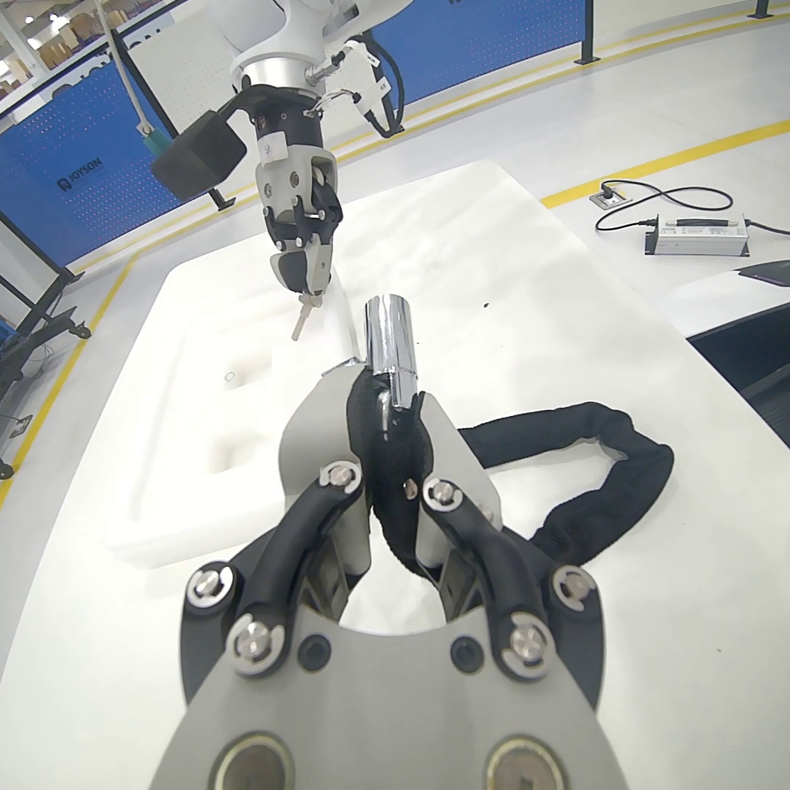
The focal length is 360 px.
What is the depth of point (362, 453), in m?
0.106
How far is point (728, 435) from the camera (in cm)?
22.8
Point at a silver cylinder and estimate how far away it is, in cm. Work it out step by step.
Location: (390, 344)
Edge pixels: (367, 353), (414, 349)
Apparent size = √((414 - 367)² + (353 - 349)²) = 47 px
Actual size ≈ 1.7 cm
Depth = focal length · actual size / apparent size = 360 · 1.7 / 47 = 13.0 cm
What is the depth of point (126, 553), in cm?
25.2
